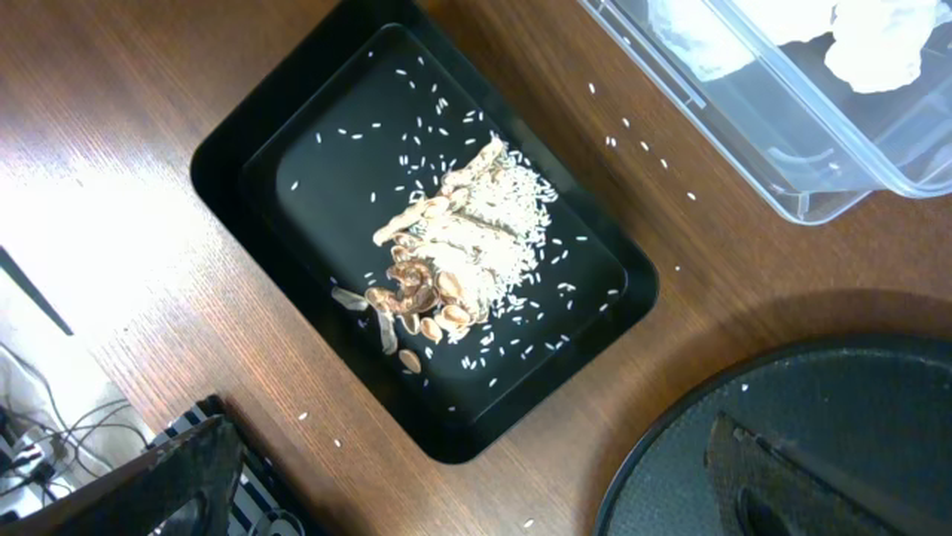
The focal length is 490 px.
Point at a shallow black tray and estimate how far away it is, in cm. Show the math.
Location: (286, 185)
Edge pixels: (276, 68), (560, 382)
Size in pixels = sqrt((560 - 276)^2 + (382 - 68)^2) = 423 px
Real size: about 27.4 cm
Distance = focal length * real size / size in pixels = 490 * 27.4 / 423 = 31.7 cm
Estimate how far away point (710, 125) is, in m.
0.316
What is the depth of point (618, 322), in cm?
31.8
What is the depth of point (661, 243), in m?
0.327
